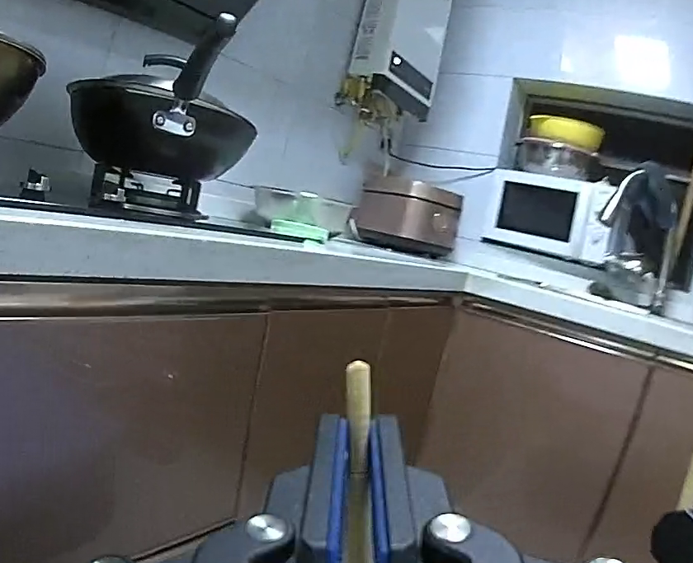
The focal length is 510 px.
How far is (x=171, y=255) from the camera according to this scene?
462mm

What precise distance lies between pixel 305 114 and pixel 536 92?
0.854 m

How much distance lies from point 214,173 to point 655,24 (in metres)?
1.516

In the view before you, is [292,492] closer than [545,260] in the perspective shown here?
Yes

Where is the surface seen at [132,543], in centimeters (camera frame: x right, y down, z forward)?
(-25.1, 30.2, 49.2)

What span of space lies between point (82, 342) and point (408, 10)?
4.643 ft

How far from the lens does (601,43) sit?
1418 mm

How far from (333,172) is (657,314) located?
104.5cm

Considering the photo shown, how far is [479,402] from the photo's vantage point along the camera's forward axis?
42.18 inches

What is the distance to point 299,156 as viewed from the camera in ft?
4.647

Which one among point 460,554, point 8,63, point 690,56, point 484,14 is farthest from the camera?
point 484,14

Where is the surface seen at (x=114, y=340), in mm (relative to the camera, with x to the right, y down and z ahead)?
(-217, 54, 435)

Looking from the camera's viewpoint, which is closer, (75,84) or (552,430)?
(75,84)

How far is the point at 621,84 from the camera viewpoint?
4.550 ft

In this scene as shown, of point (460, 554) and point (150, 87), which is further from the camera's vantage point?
point (150, 87)

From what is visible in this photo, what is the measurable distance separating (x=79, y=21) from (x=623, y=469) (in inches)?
55.94

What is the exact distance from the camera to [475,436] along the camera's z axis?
1074 millimetres

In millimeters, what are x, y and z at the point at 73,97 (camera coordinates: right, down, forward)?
(-416, -281, 651)

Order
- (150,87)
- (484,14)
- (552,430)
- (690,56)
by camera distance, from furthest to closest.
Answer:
(484,14), (690,56), (552,430), (150,87)

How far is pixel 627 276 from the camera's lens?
129.7cm

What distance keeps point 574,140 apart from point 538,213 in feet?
0.928

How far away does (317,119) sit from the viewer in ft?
4.724

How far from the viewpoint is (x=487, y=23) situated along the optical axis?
163.2 cm
